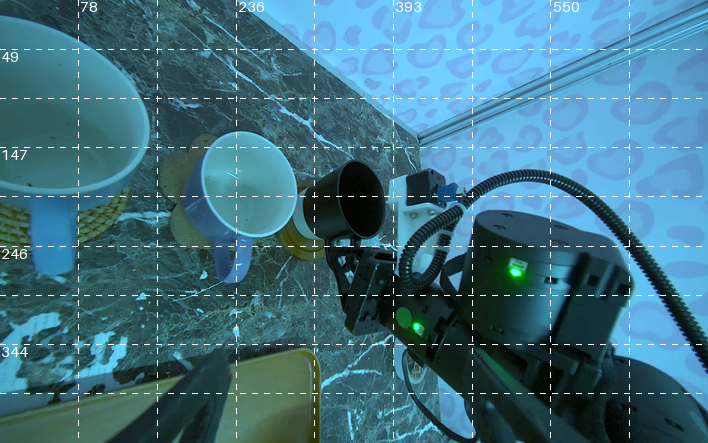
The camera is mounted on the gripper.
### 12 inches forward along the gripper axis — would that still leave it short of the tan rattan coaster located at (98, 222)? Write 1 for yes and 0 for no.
0

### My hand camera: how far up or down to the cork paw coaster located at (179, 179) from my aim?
0.4 inches up

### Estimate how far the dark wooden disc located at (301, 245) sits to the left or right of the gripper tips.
2.2 inches to the left

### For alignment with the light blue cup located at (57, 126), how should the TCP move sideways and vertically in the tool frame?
8.9 inches to the left, 2.5 inches up

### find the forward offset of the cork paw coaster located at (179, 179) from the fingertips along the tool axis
7.3 inches

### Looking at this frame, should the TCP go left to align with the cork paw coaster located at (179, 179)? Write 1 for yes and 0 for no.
1

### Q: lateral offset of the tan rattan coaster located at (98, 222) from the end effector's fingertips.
8.0 inches to the left

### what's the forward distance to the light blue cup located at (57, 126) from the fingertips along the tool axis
5.8 inches

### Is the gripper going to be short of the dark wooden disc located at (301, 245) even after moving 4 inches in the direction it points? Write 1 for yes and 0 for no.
1

